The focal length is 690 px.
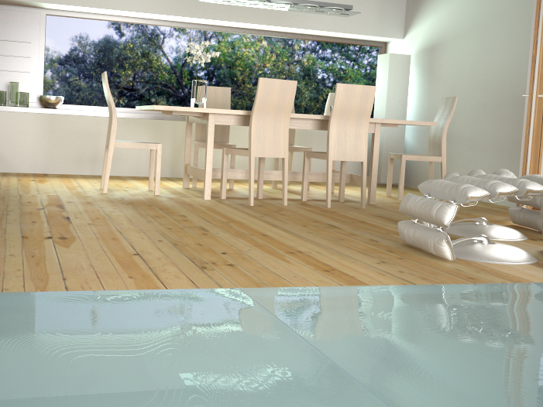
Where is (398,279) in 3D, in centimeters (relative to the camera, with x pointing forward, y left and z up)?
(310, -56, -34)

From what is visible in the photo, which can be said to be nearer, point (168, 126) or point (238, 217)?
point (238, 217)

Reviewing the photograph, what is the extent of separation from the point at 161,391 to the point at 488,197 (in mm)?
2425

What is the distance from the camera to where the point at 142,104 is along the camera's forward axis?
308 inches

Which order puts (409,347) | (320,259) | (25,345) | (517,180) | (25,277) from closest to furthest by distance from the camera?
(25,345)
(409,347)
(25,277)
(320,259)
(517,180)

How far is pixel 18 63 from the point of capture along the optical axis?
7228mm

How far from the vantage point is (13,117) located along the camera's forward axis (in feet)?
22.8

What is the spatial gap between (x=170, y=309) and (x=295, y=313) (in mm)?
433

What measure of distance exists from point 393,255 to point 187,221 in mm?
1390

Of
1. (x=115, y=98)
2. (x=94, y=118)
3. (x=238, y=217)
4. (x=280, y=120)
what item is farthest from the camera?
(x=115, y=98)

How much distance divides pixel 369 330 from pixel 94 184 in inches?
179

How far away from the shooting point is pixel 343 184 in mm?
6188

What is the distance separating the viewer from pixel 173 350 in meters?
1.94

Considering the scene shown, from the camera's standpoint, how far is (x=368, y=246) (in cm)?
392

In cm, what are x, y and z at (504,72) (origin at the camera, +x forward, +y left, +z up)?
(677, -225, 127)

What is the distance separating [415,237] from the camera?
3832 mm

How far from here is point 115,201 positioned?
519cm

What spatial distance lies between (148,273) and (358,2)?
6.14 metres

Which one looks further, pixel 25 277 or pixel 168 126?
pixel 168 126

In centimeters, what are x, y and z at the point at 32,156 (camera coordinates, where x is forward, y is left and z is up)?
(706, 252, 49)

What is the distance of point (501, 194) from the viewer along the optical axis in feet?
11.8

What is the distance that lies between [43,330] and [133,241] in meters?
1.58

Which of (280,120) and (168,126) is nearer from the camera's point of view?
(280,120)
